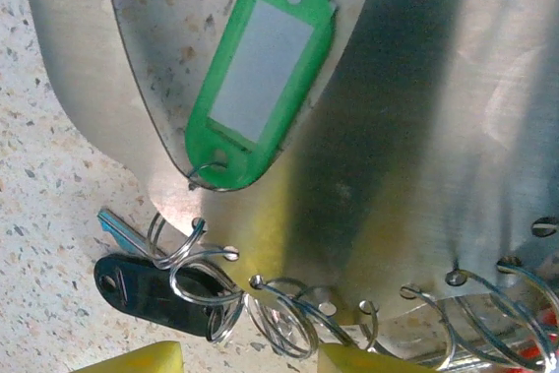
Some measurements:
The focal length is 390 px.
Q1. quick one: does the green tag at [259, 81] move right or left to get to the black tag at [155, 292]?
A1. left

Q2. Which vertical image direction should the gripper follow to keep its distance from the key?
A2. down

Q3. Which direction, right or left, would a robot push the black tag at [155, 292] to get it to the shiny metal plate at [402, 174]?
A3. right

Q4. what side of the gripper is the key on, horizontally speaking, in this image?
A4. left

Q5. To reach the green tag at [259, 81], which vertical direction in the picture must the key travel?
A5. up

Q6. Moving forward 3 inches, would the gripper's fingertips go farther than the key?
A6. yes

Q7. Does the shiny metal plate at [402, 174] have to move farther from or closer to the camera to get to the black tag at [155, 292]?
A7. farther

